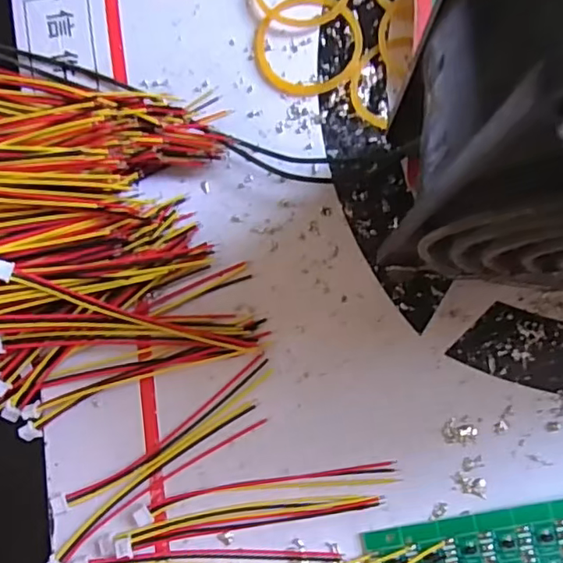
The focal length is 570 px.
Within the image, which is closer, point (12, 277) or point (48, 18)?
point (12, 277)

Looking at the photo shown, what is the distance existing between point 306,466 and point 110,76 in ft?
0.426

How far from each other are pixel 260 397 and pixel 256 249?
1.69 inches

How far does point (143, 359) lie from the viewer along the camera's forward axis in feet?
0.532

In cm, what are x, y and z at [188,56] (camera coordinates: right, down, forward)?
(-2.8, -6.7, 17.6)

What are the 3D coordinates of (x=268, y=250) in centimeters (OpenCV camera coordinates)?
(-0.4, -0.9, 16.7)

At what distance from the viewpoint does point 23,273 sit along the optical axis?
0.151 meters

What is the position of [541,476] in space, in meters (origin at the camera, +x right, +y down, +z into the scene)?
(0.072, 0.054, 0.153)

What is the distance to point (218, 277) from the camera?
166 mm

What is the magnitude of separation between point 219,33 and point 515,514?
16.1 centimetres

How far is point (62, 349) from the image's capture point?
161mm

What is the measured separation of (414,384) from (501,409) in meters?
0.025

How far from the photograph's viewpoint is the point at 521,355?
15.9 centimetres

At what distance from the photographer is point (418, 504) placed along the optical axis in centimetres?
15.2

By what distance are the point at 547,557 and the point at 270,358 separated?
0.091 meters

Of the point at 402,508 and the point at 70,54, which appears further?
the point at 70,54

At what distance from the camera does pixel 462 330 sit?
0.527ft

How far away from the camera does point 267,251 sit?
0.167 metres

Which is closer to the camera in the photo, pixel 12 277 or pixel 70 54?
pixel 12 277

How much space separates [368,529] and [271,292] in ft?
0.233

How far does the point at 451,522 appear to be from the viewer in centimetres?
15.0
